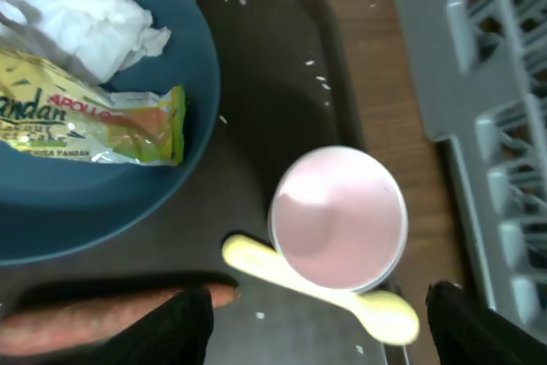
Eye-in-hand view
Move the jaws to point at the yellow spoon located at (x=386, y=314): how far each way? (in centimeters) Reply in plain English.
Move 5.1 cm to the right and 12.1 cm down.
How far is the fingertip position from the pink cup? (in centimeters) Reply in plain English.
11.8 cm in a straight line.
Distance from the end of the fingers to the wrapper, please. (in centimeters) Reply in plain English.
Close to 18.7 cm.
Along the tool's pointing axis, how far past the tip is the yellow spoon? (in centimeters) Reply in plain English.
Approx. 10.3 cm.
